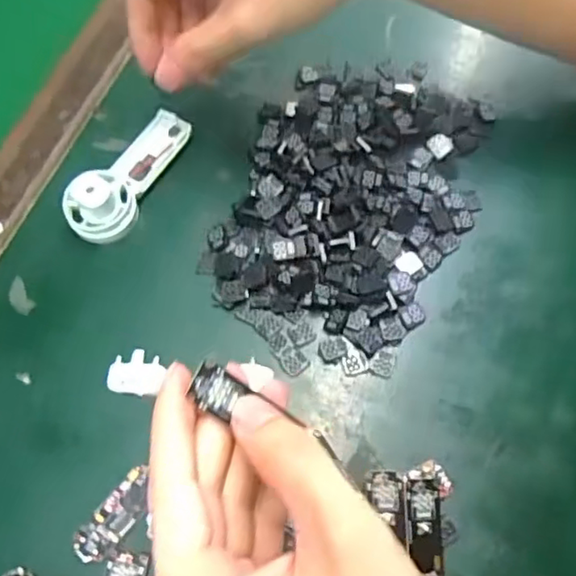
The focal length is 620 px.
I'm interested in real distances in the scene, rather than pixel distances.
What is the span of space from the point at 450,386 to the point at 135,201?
0.687 feet

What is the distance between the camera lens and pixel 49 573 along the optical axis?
0.954 ft

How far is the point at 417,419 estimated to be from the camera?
323mm

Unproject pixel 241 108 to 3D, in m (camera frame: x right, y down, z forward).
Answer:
(-0.030, -0.115, 0.401)

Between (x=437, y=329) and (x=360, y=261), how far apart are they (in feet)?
0.187

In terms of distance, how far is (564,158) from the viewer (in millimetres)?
391

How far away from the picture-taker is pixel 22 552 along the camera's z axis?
296 mm

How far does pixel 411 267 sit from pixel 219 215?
119 mm

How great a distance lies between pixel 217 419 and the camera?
21.5cm

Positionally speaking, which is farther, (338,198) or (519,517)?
(338,198)

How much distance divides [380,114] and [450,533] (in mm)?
243

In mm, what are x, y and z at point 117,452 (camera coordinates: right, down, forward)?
(-87, 84, 314)

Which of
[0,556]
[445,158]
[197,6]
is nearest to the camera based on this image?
[0,556]

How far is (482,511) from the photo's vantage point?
0.302 metres

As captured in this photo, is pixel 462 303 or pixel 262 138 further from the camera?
pixel 262 138

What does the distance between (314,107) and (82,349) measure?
0.667ft

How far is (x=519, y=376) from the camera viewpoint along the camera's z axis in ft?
1.079

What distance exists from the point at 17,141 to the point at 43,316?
4.89 inches

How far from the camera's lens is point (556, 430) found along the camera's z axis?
31.8 centimetres

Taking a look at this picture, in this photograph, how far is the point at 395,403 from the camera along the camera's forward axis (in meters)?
0.327

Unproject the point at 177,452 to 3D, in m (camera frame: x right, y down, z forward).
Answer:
(-0.036, 0.053, 0.198)

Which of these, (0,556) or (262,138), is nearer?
(0,556)

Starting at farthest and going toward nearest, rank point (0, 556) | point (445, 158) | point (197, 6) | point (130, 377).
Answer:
point (445, 158), point (197, 6), point (0, 556), point (130, 377)
